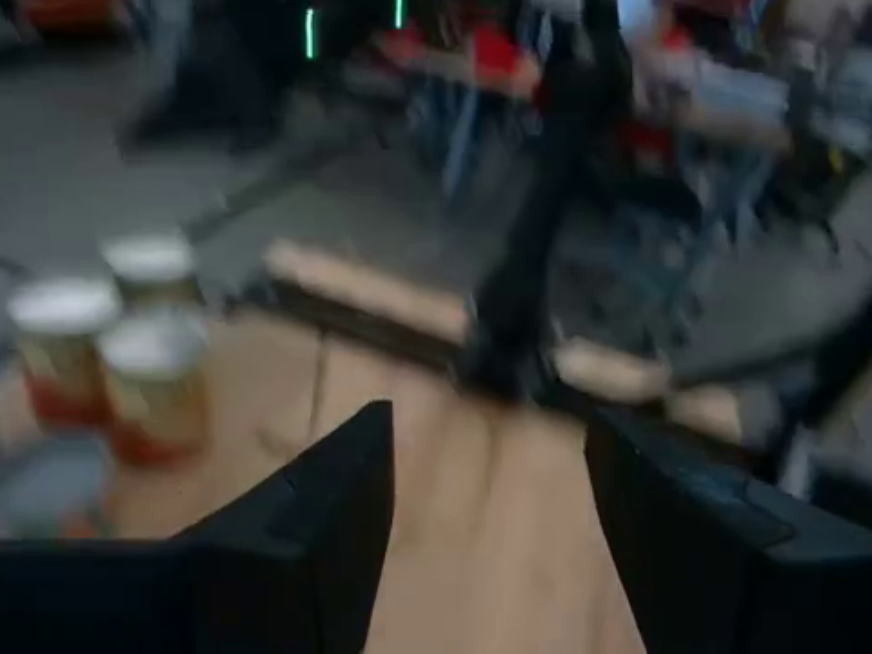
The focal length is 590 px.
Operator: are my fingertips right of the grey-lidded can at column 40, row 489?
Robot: Yes.
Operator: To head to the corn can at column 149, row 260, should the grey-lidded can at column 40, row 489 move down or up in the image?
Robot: Up.
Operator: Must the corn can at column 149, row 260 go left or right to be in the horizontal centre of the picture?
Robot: Right.
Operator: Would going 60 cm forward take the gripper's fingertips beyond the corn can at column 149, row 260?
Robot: Yes.
